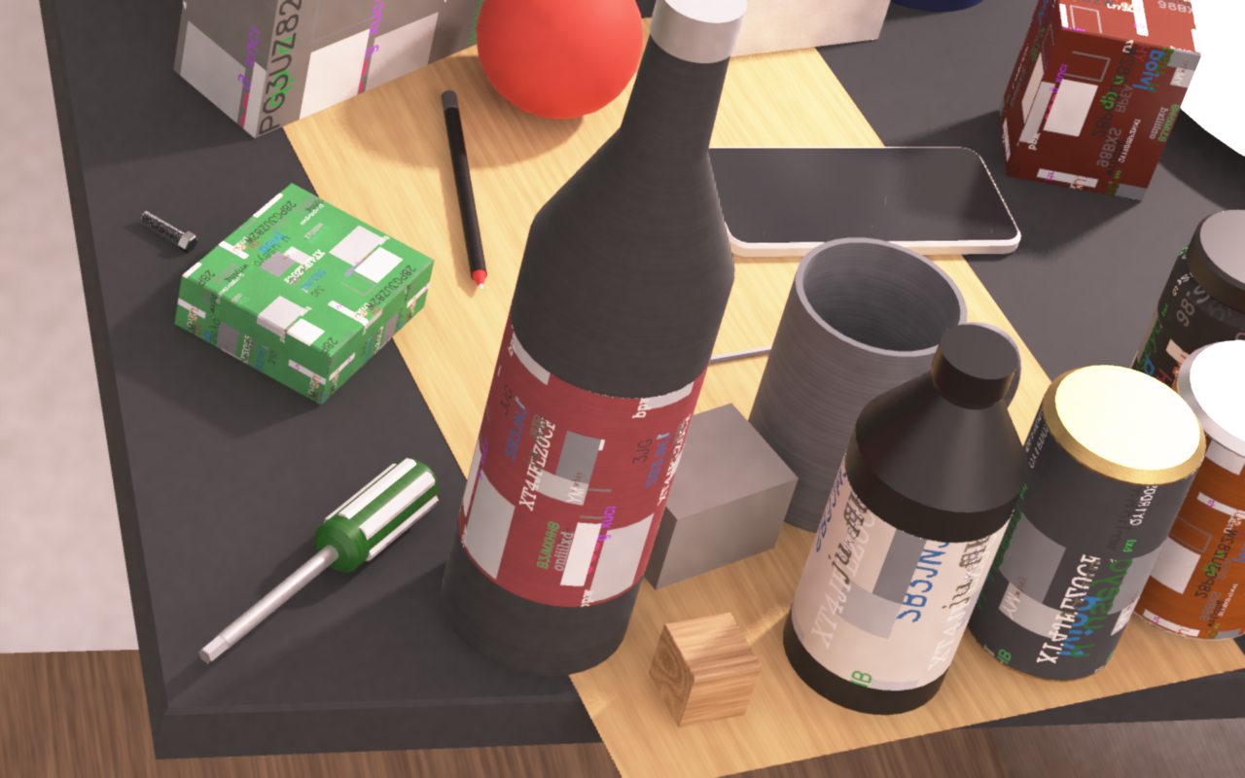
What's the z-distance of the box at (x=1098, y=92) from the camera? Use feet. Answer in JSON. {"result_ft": 4.9}
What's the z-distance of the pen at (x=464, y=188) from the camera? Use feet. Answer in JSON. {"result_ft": 4.7}
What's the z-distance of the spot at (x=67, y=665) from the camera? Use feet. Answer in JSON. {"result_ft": 7.7}
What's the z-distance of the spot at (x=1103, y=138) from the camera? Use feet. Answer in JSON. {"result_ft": 5.0}
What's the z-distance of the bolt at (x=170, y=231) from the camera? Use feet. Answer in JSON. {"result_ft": 4.5}
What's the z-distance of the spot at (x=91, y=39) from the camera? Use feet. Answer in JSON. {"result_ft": 4.8}
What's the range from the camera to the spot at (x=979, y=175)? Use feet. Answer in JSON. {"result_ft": 5.0}
